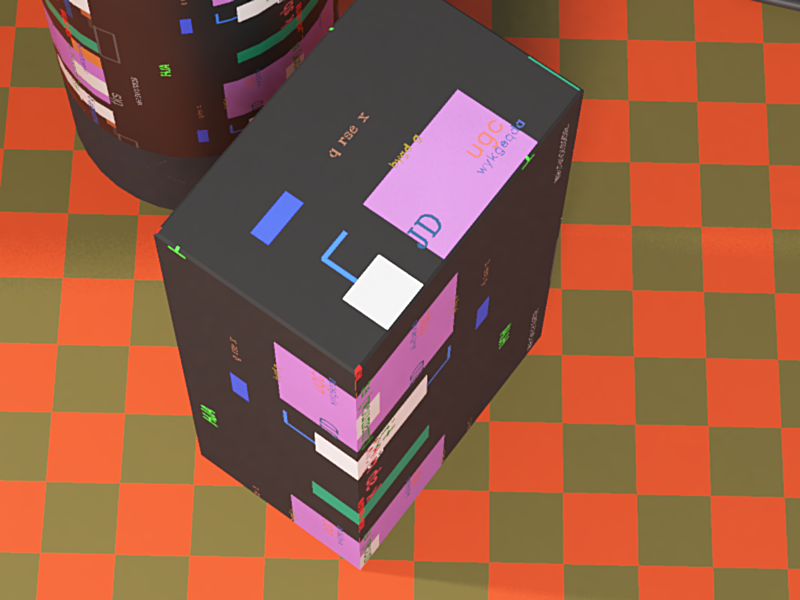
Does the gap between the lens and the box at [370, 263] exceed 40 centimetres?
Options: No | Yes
Yes
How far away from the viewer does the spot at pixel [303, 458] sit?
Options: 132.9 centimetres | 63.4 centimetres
63.4 centimetres
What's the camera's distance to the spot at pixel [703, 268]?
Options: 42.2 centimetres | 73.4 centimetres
73.4 centimetres
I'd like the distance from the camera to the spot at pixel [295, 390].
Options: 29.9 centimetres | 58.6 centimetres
58.6 centimetres
